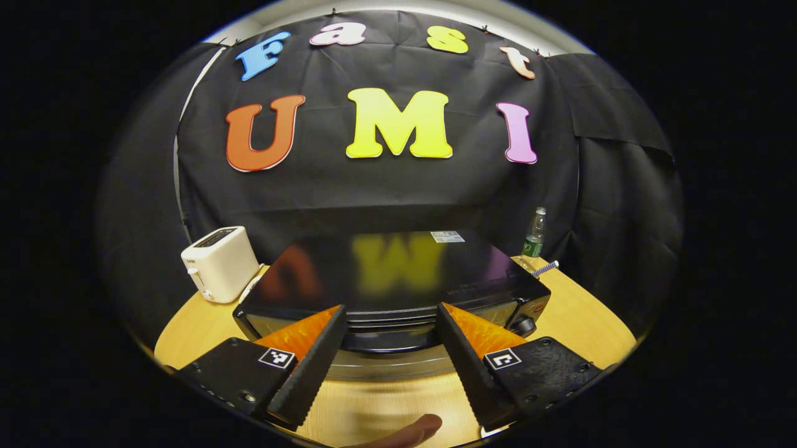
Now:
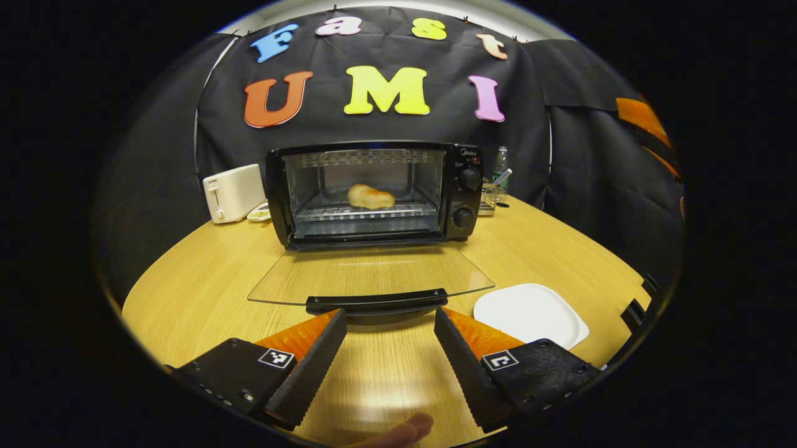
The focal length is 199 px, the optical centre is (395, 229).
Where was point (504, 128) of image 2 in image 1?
[533, 169]
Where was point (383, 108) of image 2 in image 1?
[396, 150]
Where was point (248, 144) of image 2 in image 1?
[233, 193]
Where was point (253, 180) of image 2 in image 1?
[239, 252]
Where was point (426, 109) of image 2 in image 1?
[448, 151]
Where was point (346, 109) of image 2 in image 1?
[349, 152]
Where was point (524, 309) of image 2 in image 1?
out of view
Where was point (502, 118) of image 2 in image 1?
[534, 159]
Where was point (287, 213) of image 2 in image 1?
hidden
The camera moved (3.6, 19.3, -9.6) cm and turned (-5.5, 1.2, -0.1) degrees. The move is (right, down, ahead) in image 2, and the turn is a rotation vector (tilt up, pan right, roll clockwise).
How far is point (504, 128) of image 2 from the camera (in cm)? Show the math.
Same point in image 1: (533, 169)
Lens distortion: too large to triangulate
Depth ≈ 66.1 cm
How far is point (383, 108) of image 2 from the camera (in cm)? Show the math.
Same point in image 1: (396, 150)
Lens distortion: too large to triangulate
Depth ≈ 60.6 cm
